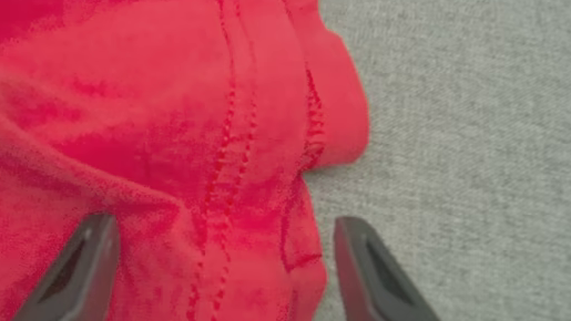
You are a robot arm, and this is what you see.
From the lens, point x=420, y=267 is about 4.8 inches away.
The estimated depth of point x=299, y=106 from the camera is 5.0 inches.
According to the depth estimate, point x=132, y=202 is 4.2 inches from the camera.
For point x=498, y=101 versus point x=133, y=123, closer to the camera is point x=133, y=123.
